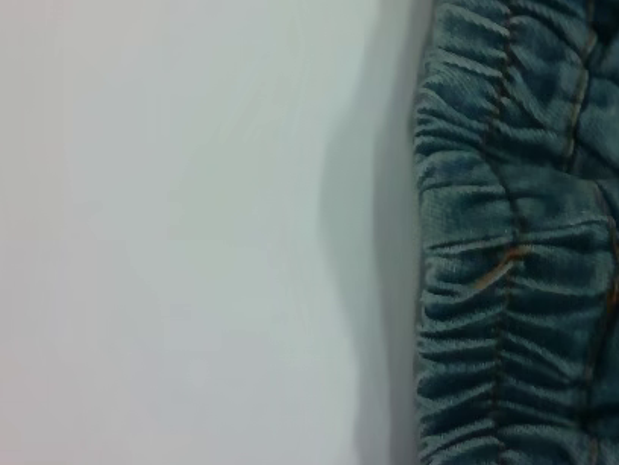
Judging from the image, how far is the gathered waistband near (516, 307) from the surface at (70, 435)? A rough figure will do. The distance of the gathered waistband near (516, 307) from the surface at (70, 435) is about 10 cm.
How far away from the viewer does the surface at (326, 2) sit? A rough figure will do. From the viewpoint of this photo, the surface at (326, 2) is 21 cm away.
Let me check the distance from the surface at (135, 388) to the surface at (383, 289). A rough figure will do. Between the surface at (135, 388) and the surface at (383, 289), the distance is 6 cm.
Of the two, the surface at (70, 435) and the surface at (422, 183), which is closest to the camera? Of the surface at (70, 435) and the surface at (422, 183), the camera is closer to the surface at (70, 435).
